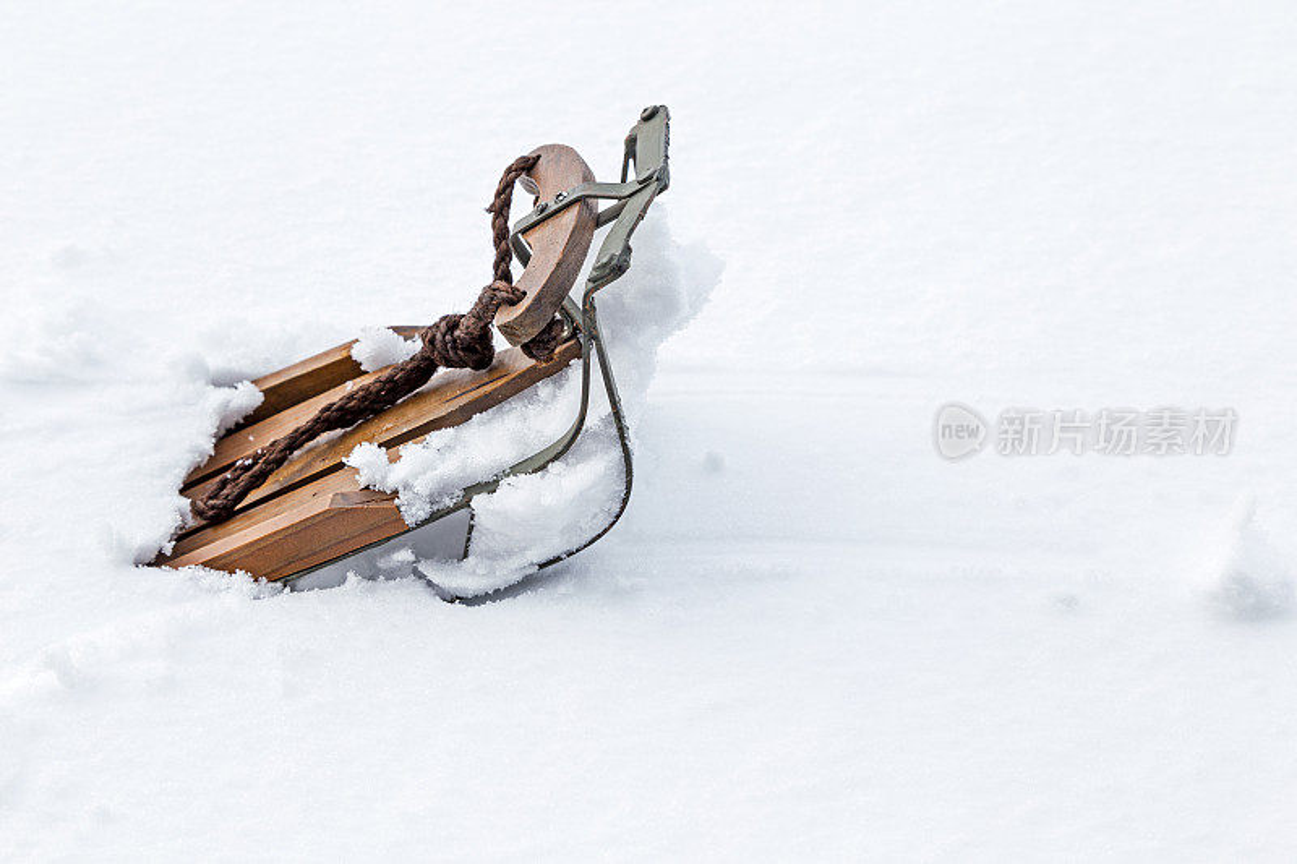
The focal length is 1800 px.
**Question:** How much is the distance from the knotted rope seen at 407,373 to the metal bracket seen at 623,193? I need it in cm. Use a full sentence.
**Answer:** The actual distance between the knotted rope seen at 407,373 and the metal bracket seen at 623,193 is close to 13.9 centimeters.

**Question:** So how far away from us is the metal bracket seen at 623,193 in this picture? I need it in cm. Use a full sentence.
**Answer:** Along the camera's viewing axis, the metal bracket seen at 623,193 is 73.5 centimeters out.

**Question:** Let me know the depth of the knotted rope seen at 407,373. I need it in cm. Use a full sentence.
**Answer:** The knotted rope seen at 407,373 appears at a camera distance of 80.3 centimeters.

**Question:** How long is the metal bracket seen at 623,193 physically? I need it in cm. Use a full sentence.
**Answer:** The longest visible dimension of the metal bracket seen at 623,193 is 8.6 centimeters.

